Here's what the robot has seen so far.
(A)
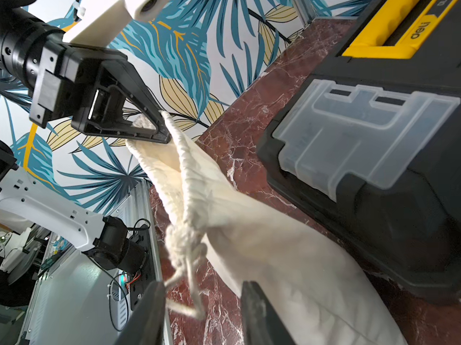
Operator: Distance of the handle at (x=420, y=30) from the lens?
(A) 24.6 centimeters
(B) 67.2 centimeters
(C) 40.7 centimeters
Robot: A
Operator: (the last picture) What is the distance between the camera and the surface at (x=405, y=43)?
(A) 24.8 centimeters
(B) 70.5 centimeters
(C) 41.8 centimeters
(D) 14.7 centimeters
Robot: A
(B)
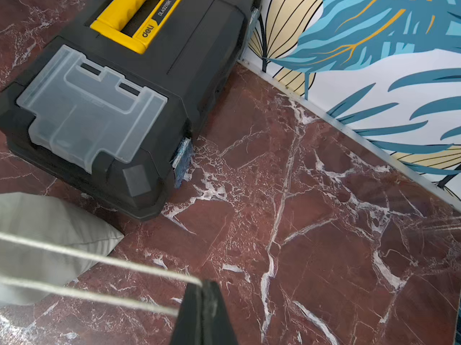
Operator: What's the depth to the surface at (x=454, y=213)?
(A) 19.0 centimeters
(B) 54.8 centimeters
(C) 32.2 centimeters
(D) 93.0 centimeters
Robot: B
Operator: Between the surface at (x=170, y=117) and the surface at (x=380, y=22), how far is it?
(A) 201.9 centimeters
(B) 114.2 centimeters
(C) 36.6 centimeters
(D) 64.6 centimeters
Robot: C
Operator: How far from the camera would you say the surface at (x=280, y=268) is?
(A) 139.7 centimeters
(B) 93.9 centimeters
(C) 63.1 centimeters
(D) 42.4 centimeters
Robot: D
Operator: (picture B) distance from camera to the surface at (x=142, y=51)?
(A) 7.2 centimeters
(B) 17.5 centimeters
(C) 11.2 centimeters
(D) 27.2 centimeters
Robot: D
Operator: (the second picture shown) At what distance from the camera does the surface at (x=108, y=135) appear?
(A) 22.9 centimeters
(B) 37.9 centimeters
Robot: A
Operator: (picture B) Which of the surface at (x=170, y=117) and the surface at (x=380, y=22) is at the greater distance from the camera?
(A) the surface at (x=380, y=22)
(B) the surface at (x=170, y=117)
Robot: A
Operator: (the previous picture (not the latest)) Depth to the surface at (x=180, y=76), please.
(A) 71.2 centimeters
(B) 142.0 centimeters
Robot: A
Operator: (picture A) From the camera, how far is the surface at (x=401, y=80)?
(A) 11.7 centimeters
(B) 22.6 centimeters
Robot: B
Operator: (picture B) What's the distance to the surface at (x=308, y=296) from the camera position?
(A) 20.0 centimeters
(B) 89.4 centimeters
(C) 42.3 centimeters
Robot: C
